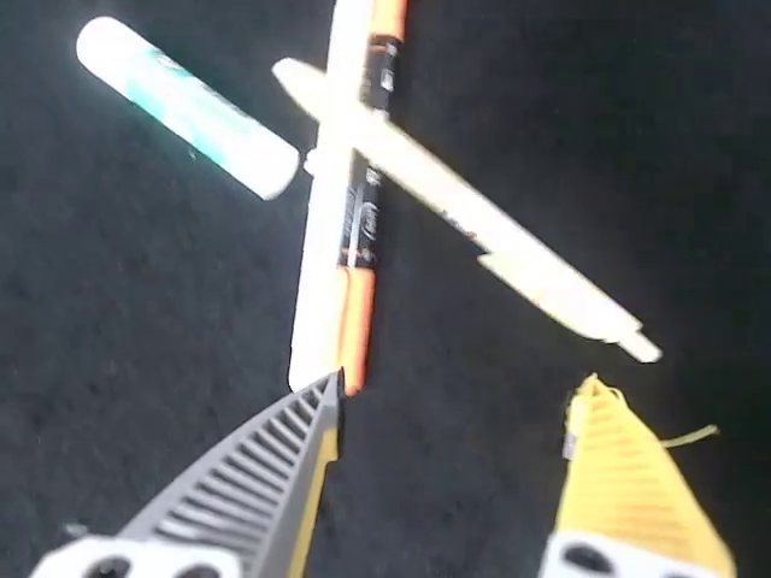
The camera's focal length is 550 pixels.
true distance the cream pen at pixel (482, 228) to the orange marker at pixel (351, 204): 0.045 m
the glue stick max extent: 0.096 m
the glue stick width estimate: 0.020 m
